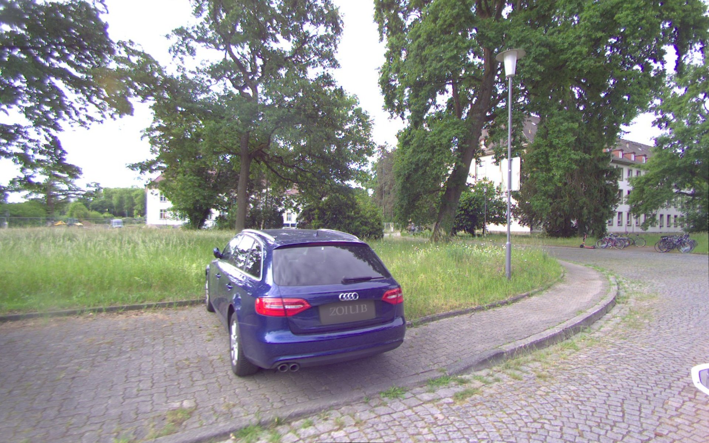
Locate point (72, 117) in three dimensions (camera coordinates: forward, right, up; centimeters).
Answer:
(2620, -2054, 738)

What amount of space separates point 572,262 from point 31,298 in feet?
54.9

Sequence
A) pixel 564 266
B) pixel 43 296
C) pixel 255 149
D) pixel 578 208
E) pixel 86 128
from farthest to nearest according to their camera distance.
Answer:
1. pixel 578 208
2. pixel 86 128
3. pixel 255 149
4. pixel 564 266
5. pixel 43 296

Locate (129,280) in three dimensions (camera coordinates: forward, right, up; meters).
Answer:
(6.90, -4.32, -1.02)

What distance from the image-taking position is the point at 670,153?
42.4m

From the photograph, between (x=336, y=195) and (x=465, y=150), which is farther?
(x=336, y=195)

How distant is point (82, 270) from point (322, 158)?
57.9ft

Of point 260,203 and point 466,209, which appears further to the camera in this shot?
point 260,203

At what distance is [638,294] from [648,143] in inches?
1649

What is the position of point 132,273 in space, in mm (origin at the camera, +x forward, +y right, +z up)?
(7136, -4410, -928)

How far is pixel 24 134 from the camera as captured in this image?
2255 cm

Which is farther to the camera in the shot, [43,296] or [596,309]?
[596,309]

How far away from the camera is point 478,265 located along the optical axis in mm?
8637

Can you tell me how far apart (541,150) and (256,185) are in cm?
3357

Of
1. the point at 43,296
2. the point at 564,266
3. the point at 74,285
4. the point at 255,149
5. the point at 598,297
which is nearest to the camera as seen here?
the point at 43,296

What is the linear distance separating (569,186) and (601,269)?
23771 millimetres

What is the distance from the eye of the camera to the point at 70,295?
6.19 meters

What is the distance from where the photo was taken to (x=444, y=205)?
22730 millimetres

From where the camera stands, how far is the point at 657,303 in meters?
7.35

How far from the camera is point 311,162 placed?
2707 centimetres

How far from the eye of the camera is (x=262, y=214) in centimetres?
4457

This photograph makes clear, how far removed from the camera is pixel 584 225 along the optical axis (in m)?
34.3

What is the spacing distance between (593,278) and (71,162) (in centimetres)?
2921
